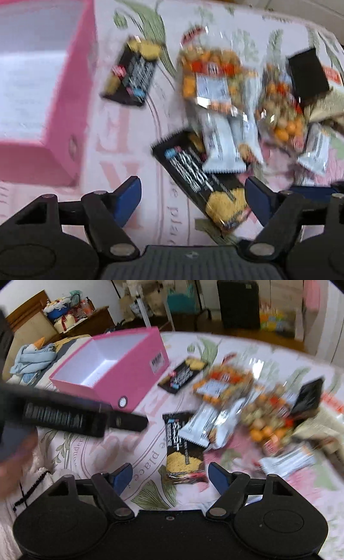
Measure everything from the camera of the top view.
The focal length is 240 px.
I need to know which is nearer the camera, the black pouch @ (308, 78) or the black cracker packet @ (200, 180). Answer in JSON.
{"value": "black cracker packet"}
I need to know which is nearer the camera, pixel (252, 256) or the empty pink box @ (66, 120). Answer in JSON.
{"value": "pixel (252, 256)"}
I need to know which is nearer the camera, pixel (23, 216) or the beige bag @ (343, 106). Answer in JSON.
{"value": "pixel (23, 216)"}
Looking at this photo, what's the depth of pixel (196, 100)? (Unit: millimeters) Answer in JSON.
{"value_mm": 258}
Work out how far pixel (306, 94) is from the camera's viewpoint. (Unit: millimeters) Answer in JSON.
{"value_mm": 299}
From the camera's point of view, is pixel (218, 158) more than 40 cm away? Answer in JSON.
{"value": false}
